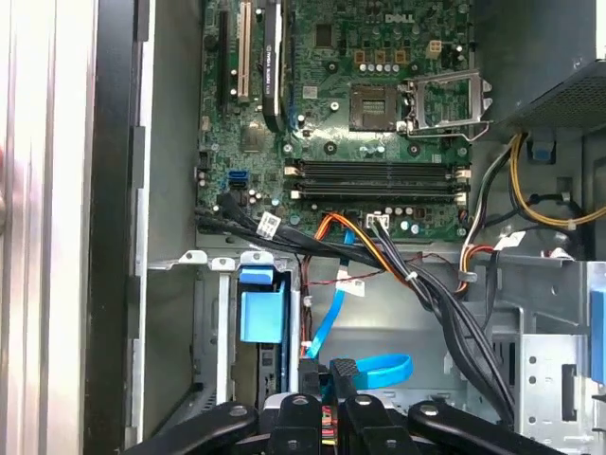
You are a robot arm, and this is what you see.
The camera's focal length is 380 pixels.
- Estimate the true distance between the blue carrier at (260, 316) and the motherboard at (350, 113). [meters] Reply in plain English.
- Straight-line distance, the blue carrier at (260, 316) to the motherboard at (350, 113): 0.216 meters.
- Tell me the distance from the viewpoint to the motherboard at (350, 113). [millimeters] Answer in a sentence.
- In this image, the depth of the motherboard at (350, 113) is roughly 337 millimeters.
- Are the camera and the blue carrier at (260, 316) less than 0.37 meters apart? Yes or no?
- Yes.
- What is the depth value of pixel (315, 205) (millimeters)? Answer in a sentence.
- From the viewpoint of this photo, pixel (315, 205) is 334 millimeters away.
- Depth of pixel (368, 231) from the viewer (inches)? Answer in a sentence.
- The depth of pixel (368, 231) is 12.4 inches.
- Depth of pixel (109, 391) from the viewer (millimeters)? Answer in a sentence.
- Measured from the camera, pixel (109, 391) is 182 millimeters away.
